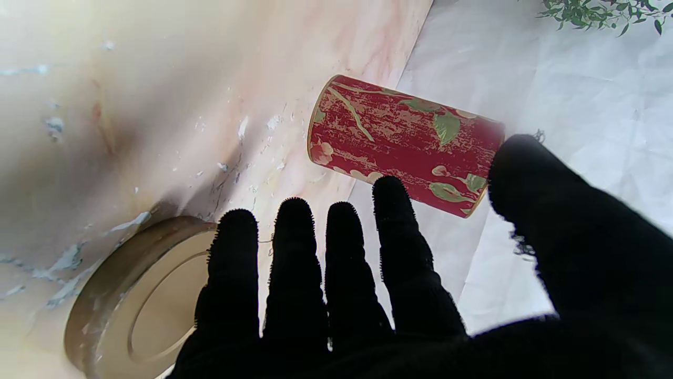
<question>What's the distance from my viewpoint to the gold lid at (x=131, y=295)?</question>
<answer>12.6 cm</answer>
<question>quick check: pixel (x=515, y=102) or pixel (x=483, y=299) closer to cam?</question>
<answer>pixel (x=483, y=299)</answer>
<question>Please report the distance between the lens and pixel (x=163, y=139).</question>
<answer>13.8 cm</answer>
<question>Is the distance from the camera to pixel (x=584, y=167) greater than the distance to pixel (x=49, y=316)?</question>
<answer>yes</answer>
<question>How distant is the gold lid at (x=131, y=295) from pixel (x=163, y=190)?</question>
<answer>5.1 cm</answer>
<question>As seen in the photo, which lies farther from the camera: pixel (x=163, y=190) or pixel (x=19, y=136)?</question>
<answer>pixel (x=163, y=190)</answer>
